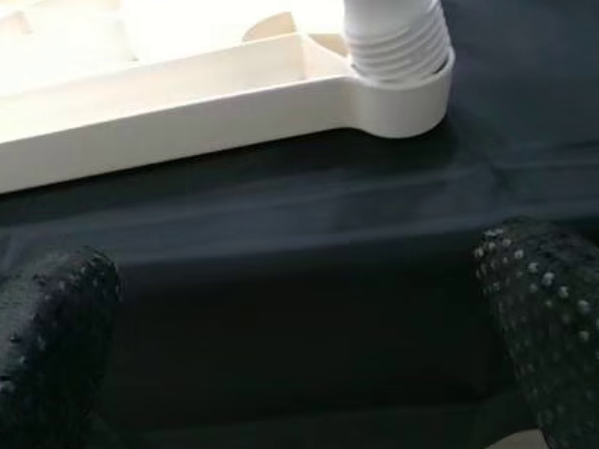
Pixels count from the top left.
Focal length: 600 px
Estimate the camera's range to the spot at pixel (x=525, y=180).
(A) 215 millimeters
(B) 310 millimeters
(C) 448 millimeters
(B)
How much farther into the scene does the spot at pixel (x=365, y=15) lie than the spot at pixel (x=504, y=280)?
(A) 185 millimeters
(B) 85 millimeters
(A)
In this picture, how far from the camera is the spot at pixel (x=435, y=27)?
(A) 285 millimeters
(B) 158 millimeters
(A)
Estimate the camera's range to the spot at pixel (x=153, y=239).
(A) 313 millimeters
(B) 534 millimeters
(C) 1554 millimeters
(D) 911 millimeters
(A)
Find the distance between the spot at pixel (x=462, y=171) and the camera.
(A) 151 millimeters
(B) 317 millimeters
(B)
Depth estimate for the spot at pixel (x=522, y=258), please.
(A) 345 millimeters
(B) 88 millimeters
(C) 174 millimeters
(B)
